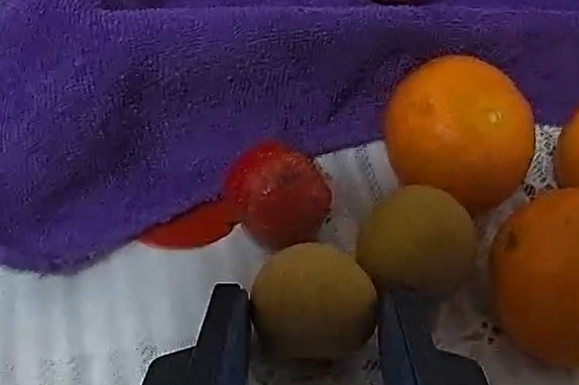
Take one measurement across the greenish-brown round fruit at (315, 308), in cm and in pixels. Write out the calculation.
Real span ≈ 2.5 cm
Edges: (305, 243), (325, 364)
Apparent span = √((325 − 305)² + (364 − 243)²) = 123 px
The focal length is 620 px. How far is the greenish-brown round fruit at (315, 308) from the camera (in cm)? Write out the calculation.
Depth = focal length × real span ÷ apparent span = 620 × 2.5 ÷ 123 = 12.6 cm
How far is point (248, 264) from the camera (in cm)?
14.2
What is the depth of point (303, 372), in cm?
12.6
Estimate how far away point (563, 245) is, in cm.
12.5
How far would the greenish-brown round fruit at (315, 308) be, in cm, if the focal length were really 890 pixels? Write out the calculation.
Depth = focal length × real span ÷ apparent span = 890 × 2.5 ÷ 123 = 18.1 cm
